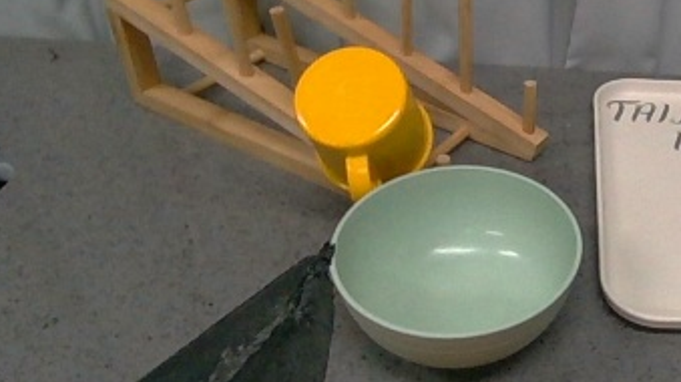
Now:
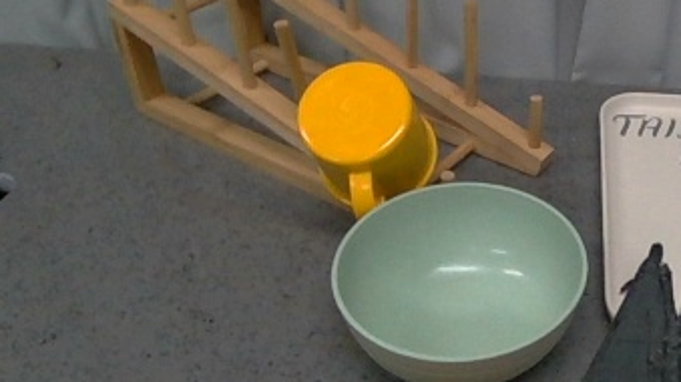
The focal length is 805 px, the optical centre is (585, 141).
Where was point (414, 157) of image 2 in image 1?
[410, 141]
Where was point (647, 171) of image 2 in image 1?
[641, 156]
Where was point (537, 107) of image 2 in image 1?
[531, 93]
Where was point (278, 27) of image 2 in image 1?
[274, 13]
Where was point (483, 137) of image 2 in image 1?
[477, 123]
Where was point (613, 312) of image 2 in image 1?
[608, 293]
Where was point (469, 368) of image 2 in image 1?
[465, 345]
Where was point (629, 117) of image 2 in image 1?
[623, 103]
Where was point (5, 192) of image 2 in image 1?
[4, 181]
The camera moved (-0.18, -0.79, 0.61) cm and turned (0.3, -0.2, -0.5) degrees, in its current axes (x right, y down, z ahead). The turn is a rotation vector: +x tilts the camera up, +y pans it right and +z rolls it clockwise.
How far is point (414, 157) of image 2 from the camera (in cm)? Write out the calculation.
In image 1: (410, 141)
Lens distortion: small
Without the rotation = (410, 141) rotated by (-0.3, 0.2, 0.5) degrees = (413, 144)
Shift in y = 144 - 157 = -13 px
Pixels from centre = 144 - 141 = 3 px
Depth = (focal length · move down - pixels from centre · move ahead) / shift = (805 · (-0.79) - 3 · 0.61) / (-13) = (-635.95 - 1.83) / (-13) = -637.78 / (-13) = 49.1 cm
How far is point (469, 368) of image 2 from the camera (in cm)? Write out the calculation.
In image 1: (465, 345)
Lens distortion: small
Without the rotation = (465, 345) rotated by (-0.3, 0.2, 0.5) degrees = (466, 348)
Shift in y = 348 - 368 = -20 px
Pixels from centre = 348 - 141 = 207 px
Depth = (focal length · move down - pixels from centre · move ahead) / shift = (805 · (-0.79) - 207 · 0.61) / (-20) = (-635.95 - 126.27) / (-20) = -762.22 / (-20) = 38.1 cm
